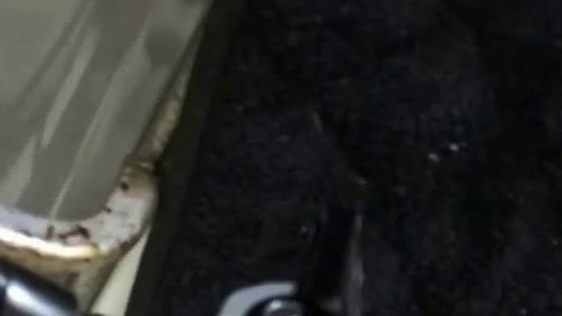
Taking depth into account, what's the distance between pixel 526,166 and pixel 313,8?
a) 8.5 inches
b) 1.1 inches
c) 4.3 inches
d) 2.2 inches

d)

please estimate depth for pixel 307,179
a) 4.3 inches
b) 1.9 inches
c) 6.5 inches
d) 2.8 inches

c)

Find the distance between pixel 307,179 and pixel 202,249.
a) 0.6 inches
b) 1.1 inches

b)

